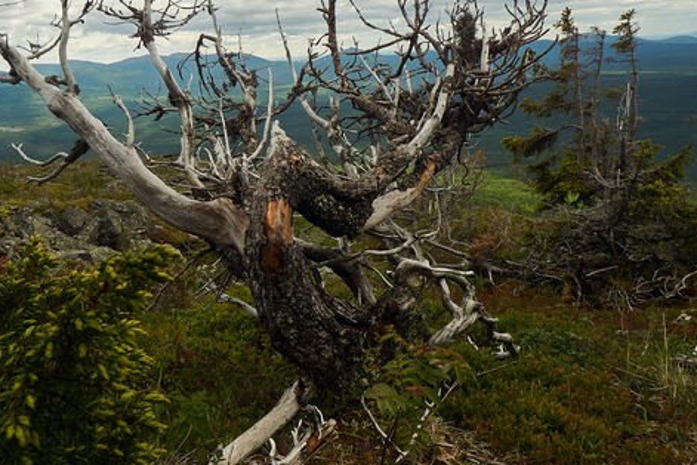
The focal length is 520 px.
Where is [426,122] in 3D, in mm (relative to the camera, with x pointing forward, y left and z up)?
(7719, -1104, 1636)

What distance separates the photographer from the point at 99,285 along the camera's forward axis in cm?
202

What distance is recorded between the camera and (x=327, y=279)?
46.2 feet

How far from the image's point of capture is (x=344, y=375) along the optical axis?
6346 mm

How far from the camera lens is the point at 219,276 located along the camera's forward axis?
25.3 ft

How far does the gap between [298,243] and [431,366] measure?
213 centimetres

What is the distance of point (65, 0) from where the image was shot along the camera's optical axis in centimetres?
533

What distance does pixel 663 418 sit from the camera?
7109mm

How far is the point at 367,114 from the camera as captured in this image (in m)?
9.24

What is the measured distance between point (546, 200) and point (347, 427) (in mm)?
13616

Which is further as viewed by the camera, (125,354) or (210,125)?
(210,125)

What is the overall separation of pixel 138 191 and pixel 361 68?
215 inches

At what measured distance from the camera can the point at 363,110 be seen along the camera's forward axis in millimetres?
8894

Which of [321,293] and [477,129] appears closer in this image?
[321,293]

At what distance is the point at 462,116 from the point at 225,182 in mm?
4520

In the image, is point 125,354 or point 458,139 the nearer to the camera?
point 125,354

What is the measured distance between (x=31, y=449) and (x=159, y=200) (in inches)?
158

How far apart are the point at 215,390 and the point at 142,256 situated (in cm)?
524

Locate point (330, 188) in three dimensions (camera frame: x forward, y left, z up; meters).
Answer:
(5.90, 0.22, 0.51)

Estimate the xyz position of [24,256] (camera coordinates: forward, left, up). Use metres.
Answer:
(2.56, 1.71, -0.13)

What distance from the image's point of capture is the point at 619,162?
14946mm

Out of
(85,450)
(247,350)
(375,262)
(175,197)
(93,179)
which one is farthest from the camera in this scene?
(93,179)

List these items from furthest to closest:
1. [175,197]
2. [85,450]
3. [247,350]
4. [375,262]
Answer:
[375,262] → [247,350] → [175,197] → [85,450]
